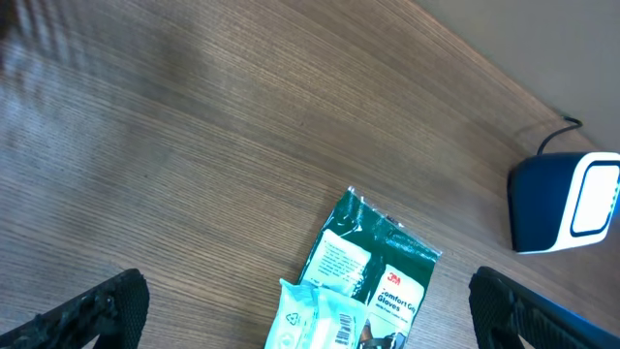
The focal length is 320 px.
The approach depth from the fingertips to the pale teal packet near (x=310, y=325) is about 9.8 centimeters.
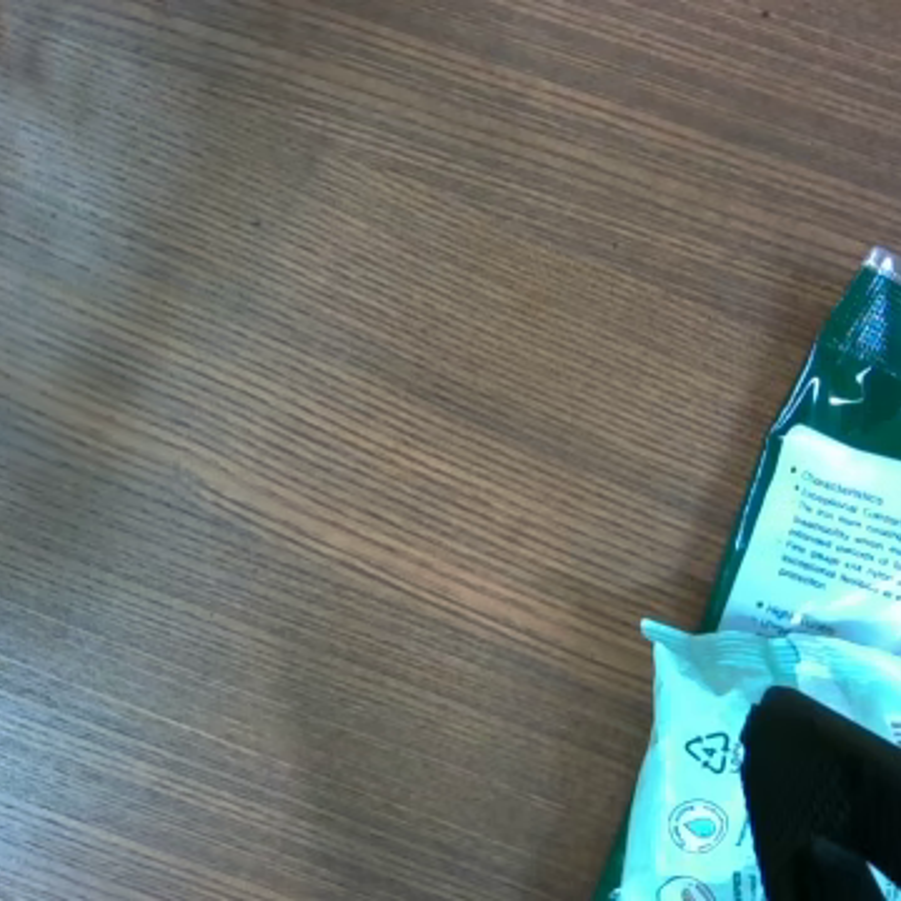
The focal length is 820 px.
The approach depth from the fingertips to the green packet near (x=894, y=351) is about 12.3 centimeters.
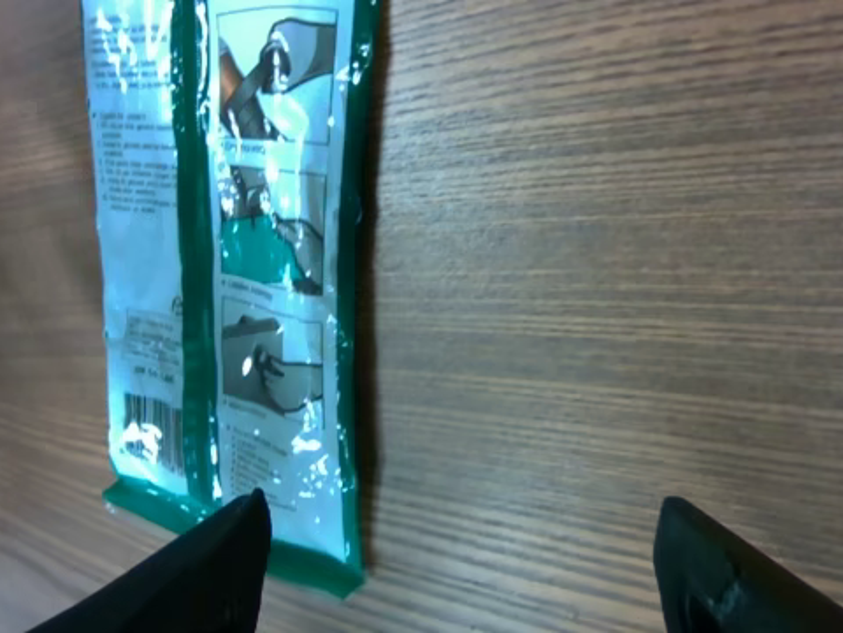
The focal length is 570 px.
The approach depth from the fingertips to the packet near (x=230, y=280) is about 12.0 centimeters.
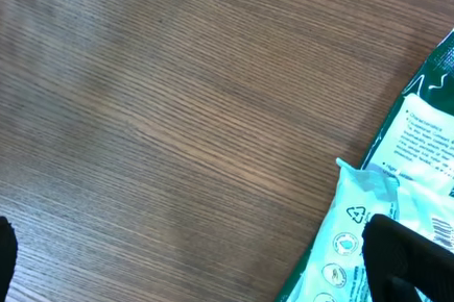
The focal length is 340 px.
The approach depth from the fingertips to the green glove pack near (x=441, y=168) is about 9.5 centimeters.
